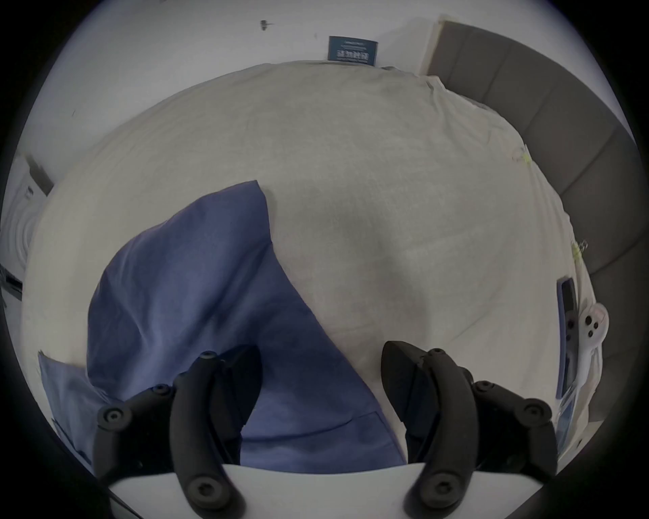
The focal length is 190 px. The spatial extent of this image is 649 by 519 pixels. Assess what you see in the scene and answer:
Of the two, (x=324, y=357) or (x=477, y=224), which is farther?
(x=477, y=224)

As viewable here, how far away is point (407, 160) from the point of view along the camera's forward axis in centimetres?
15.9

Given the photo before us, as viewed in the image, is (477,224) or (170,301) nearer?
(170,301)

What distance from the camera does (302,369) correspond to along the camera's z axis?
100mm

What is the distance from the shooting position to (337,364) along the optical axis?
0.313ft

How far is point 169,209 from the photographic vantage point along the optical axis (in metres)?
0.130

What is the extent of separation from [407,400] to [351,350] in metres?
0.041

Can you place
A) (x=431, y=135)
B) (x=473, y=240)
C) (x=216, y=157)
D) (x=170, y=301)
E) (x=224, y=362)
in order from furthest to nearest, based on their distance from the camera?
(x=431, y=135) → (x=216, y=157) → (x=473, y=240) → (x=170, y=301) → (x=224, y=362)

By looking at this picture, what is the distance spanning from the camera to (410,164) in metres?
0.156

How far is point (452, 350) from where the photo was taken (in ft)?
0.320

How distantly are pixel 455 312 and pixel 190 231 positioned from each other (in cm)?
18.2

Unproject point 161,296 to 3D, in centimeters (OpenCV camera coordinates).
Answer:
(-10.6, 2.4, 9.4)

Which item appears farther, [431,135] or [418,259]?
[431,135]

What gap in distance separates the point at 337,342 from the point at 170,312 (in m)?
0.106

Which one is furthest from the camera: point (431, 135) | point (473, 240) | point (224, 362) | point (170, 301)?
point (431, 135)

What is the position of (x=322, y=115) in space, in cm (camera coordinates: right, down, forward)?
(-0.3, -17.6, 19.0)

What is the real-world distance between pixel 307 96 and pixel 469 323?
34.0 cm

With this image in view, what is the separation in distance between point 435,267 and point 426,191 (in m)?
0.070

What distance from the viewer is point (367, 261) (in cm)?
11.9

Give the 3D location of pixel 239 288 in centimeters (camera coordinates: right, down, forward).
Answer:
(-5.3, 1.8, 11.1)

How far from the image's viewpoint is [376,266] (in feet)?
0.386

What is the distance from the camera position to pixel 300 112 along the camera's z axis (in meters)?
0.195

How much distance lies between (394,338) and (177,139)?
33.2cm
